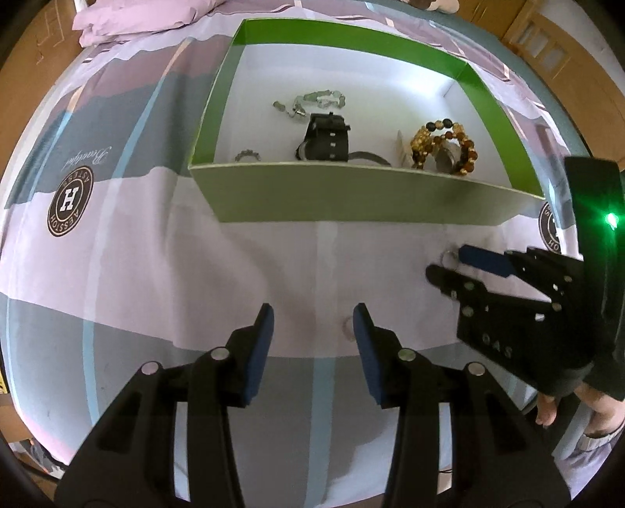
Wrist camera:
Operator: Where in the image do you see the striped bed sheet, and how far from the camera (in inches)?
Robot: (x=116, y=273), 5.7 in
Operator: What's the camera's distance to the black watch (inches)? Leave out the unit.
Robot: 5.0
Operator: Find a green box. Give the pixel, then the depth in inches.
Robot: (x=351, y=195), 5.6 in
